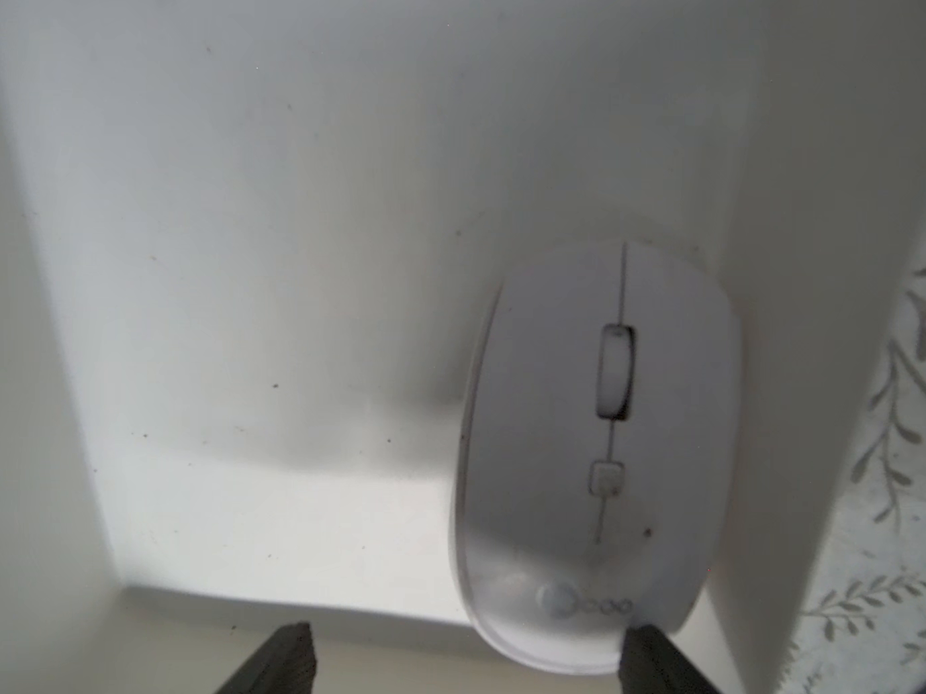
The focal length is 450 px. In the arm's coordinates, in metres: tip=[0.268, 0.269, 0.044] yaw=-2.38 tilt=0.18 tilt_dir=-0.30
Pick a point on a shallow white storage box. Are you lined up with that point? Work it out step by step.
Shallow white storage box: at (265, 276)
Going straight down, the gripper lands at: (483, 628)
Error right in the image: about -0.055 m
Error up in the image: about 0.069 m
Image right, in the arm's axes = (cos(yaw), sin(yaw)) = (cos(-2.38), sin(-2.38)) = (-0.724, -0.690)
Image up, in the arm's axes = (-sin(yaw), cos(yaw)) = (0.690, -0.724)
Move = error right * image right + error up * image up = -0.055 * (-0.724, -0.690) + 0.069 * (0.690, -0.724) = (0.087, -0.012) m
New position = tip + move = (0.268, 0.269) + (0.087, -0.012) = (0.355, 0.257) m
Distance to move = sqrt(0.087^2 + (-0.012)^2) = 0.088 m
Lined up (within 0.02 m)? 0.088 >= 0.02, so no
